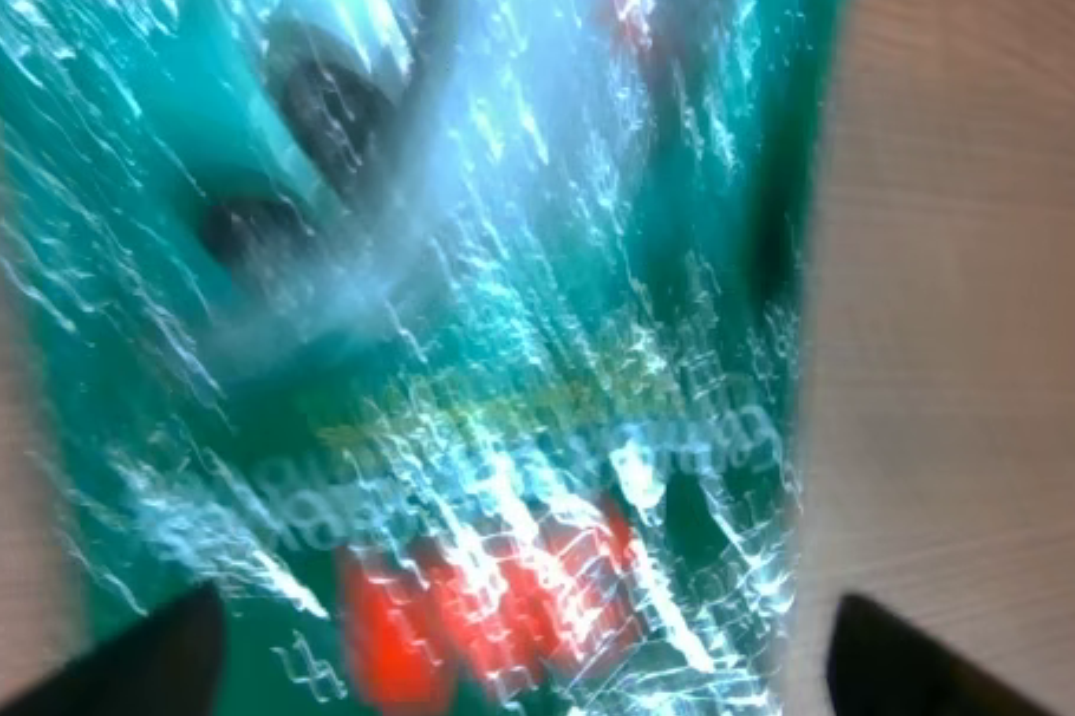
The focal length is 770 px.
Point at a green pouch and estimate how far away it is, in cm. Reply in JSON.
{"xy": [395, 244], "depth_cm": 12.6}
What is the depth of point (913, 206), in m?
0.168
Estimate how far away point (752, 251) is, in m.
0.155
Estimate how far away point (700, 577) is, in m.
0.176
